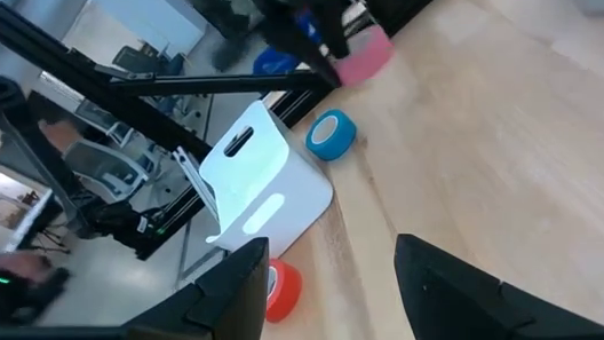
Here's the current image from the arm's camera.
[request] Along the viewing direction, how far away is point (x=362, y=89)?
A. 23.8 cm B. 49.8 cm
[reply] B. 49.8 cm
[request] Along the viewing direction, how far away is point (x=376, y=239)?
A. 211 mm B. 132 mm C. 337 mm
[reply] C. 337 mm
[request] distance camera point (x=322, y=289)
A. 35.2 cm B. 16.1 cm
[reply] A. 35.2 cm
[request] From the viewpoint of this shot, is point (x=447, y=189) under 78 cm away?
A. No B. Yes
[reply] B. Yes
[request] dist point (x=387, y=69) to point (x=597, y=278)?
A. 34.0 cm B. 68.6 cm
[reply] A. 34.0 cm
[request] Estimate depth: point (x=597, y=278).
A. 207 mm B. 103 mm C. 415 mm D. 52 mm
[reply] A. 207 mm
